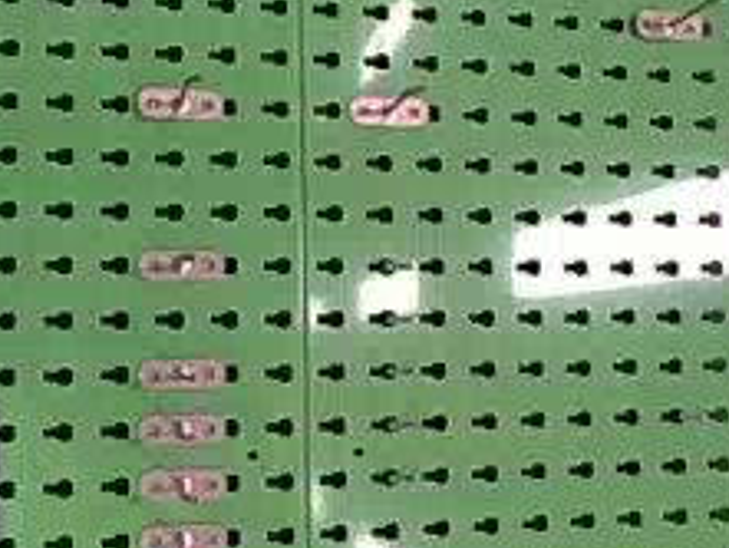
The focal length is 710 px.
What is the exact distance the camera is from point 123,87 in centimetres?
64.0

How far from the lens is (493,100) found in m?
0.736

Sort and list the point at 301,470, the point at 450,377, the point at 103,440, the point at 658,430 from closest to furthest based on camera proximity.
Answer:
the point at 103,440 < the point at 301,470 < the point at 450,377 < the point at 658,430

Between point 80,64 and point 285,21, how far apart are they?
197 millimetres

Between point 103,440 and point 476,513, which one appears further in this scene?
point 476,513

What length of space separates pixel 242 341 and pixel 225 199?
0.434ft

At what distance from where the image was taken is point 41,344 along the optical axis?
0.596 metres

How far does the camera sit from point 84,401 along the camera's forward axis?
60.1 cm

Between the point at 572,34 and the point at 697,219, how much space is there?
22.7 centimetres

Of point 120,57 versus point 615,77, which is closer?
point 120,57

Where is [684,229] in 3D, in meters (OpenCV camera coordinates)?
(0.319, -0.044, 0.777)

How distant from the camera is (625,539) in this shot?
2.381 ft

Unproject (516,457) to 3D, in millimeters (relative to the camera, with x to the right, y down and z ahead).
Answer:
(143, 177, 705)

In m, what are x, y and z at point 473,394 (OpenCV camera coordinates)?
(0.102, 0.116, 0.700)

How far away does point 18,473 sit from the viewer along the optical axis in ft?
1.900

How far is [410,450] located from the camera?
0.677 m

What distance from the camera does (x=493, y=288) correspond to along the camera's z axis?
28.17 inches

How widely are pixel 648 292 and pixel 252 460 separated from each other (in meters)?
0.429

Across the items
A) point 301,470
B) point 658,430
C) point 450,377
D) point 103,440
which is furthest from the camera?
point 658,430

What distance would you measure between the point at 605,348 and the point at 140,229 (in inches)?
18.39

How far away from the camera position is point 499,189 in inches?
28.64

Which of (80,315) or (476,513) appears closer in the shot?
(80,315)

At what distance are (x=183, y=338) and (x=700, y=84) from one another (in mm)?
592
